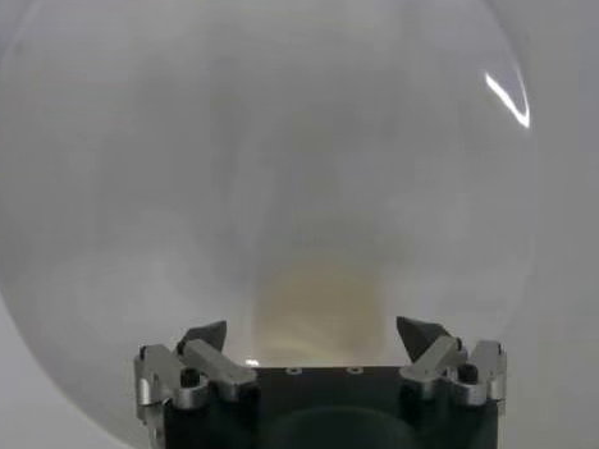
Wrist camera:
the point at <88, 224> or the point at <572, 178> in front	the point at <88, 224>
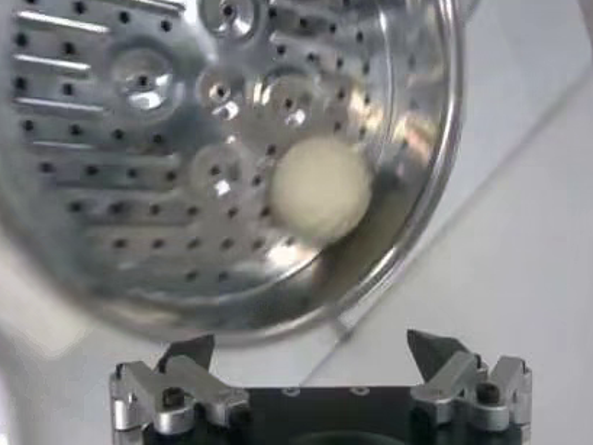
the point at <251, 35> or the point at <512, 44> in front	the point at <251, 35>
